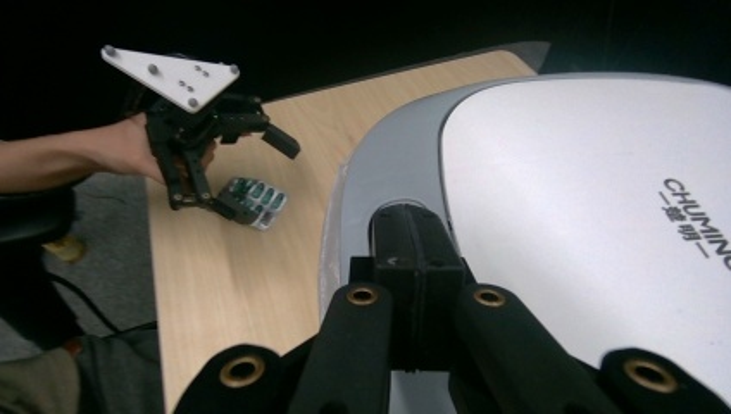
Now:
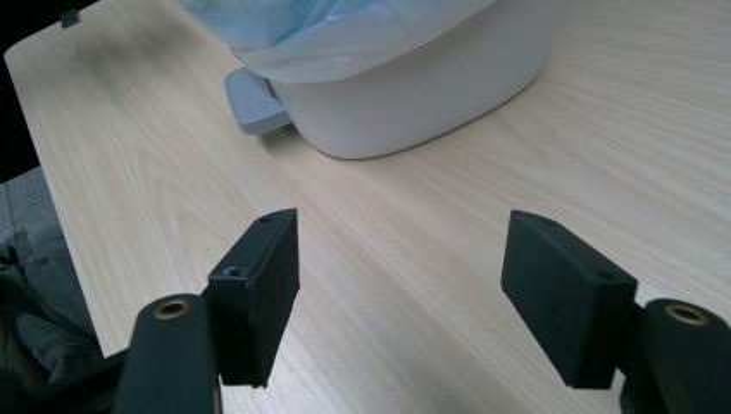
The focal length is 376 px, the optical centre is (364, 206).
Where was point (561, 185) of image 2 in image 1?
out of view
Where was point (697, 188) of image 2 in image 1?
out of view
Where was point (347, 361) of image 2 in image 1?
out of view
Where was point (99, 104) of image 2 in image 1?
[217, 274]
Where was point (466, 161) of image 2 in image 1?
out of view
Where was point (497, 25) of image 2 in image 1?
out of view
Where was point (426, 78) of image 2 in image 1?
out of view
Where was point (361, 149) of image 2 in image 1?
out of view
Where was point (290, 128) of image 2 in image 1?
out of view
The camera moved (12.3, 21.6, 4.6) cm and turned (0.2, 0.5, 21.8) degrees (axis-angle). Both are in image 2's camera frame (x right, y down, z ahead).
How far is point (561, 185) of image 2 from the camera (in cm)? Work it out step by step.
Match in image 1: out of view, so can't triangulate
Depth ~ 19.3 cm
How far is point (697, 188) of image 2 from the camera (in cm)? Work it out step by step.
Match in image 1: out of view, so can't triangulate
Depth ~ 17.7 cm
